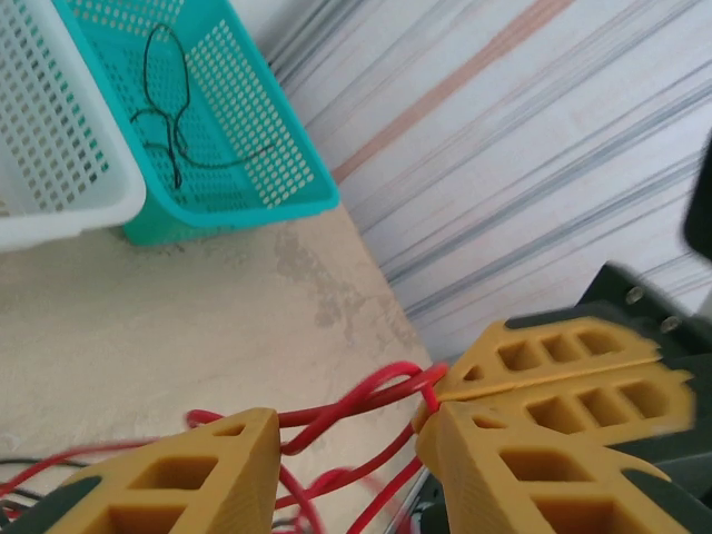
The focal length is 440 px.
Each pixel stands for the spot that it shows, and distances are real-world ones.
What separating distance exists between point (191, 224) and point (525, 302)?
0.57 metres

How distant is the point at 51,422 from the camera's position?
29.9 centimetres

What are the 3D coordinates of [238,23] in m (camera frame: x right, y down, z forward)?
(-0.149, -0.316, 0.567)

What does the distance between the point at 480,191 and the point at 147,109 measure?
0.51 meters

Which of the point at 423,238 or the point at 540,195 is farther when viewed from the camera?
the point at 423,238

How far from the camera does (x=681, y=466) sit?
0.09m

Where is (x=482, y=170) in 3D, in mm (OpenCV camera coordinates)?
(215, -154, 712)

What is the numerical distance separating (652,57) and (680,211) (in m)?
0.21

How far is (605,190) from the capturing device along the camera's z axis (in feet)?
2.07

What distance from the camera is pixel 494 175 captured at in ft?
2.31

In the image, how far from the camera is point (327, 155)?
847mm

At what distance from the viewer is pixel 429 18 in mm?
709

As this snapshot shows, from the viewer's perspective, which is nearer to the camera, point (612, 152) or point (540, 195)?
point (612, 152)

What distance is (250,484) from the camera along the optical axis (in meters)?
0.07

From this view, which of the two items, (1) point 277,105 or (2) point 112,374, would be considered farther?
(1) point 277,105

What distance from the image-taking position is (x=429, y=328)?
0.80 metres

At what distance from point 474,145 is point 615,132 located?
20.1 cm

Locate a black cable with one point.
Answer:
(170,120)
